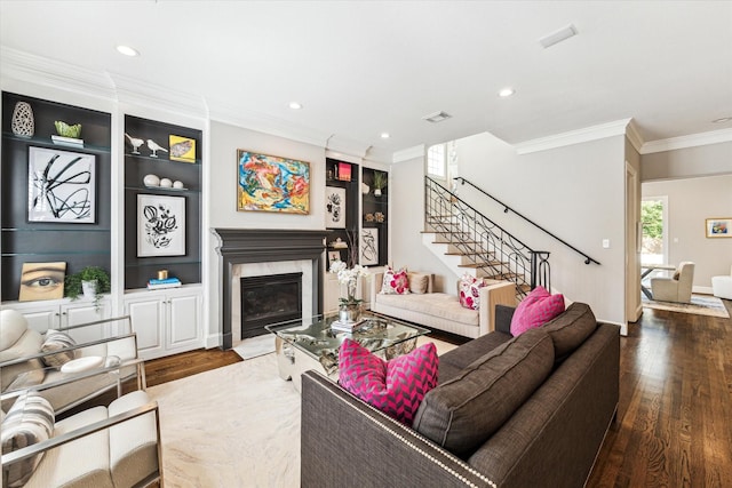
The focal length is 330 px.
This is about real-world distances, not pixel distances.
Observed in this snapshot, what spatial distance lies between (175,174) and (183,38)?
1.63 m

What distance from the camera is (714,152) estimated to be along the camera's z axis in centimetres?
462

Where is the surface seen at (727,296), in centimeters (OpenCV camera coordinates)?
(698, 101, 637)

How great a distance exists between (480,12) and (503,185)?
12.6 feet

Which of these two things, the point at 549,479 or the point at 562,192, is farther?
the point at 562,192

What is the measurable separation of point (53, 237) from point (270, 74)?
8.23 feet

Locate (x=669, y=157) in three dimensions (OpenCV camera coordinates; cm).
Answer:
(456, -131, 496)

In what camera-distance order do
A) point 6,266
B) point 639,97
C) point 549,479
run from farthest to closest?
point 639,97 > point 6,266 > point 549,479

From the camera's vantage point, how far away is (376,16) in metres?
2.23

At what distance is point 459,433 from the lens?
3.49 feet

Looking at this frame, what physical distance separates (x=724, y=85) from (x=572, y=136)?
5.08 feet

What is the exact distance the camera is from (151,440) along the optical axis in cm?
153

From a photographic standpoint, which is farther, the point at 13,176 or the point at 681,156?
the point at 681,156

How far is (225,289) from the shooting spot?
12.5ft

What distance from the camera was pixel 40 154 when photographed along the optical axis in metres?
2.94

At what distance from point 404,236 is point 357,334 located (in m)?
3.04

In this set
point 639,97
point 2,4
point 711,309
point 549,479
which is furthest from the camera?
point 711,309

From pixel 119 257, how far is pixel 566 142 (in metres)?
5.72

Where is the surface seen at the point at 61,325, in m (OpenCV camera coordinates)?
(-2.73, 0.73, 2.96)

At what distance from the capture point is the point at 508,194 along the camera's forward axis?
5.57 metres

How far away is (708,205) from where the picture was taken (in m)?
7.04

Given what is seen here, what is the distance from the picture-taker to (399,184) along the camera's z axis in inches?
229

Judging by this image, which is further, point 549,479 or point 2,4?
point 2,4
